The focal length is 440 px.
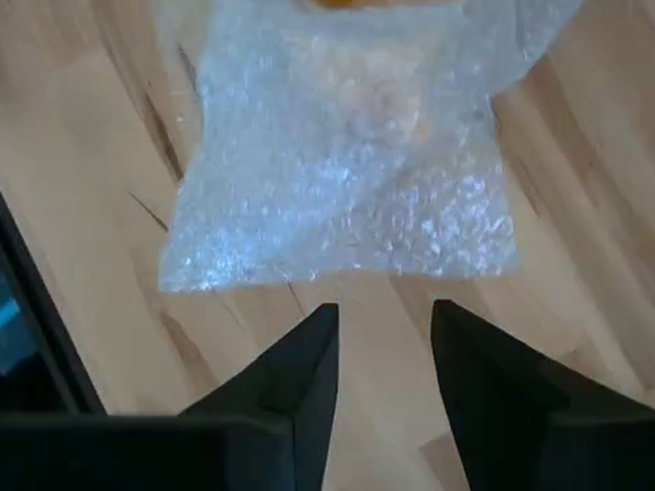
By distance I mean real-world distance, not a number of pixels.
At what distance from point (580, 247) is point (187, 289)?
0.237m

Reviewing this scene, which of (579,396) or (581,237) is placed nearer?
(579,396)

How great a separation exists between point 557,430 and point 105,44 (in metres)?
0.322

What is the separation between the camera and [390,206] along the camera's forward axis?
0.866 feet

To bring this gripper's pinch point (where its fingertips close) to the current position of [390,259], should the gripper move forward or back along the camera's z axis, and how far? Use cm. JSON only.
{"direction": "forward", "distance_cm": 15.5}

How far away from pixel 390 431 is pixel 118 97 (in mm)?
262

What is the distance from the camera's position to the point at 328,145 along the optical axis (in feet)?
0.868

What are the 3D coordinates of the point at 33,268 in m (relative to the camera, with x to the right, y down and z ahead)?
(-0.176, 0.014, 0.274)

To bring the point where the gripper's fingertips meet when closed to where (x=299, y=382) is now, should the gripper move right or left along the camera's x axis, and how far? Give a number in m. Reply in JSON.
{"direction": "left", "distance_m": 0.020}

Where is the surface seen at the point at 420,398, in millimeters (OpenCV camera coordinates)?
(55, 90, 256)

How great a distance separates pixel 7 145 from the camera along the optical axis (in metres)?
0.281

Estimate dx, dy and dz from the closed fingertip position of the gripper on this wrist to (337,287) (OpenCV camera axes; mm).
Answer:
(-10, 6, 156)

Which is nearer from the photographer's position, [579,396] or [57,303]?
[579,396]

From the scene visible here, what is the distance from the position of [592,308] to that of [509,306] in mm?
50

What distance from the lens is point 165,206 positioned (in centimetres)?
27.3

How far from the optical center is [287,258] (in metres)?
0.266

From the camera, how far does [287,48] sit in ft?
0.893

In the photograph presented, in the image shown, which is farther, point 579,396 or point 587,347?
point 587,347

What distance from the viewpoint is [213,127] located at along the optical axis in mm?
275

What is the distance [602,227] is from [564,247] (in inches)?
1.05

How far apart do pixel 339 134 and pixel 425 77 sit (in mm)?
63

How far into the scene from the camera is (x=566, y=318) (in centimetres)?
25.4

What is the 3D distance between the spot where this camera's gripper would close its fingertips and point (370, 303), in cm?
15.5

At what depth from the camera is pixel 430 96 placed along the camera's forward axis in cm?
26.4

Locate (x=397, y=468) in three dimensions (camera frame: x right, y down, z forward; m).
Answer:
(0.041, 0.129, 0.253)
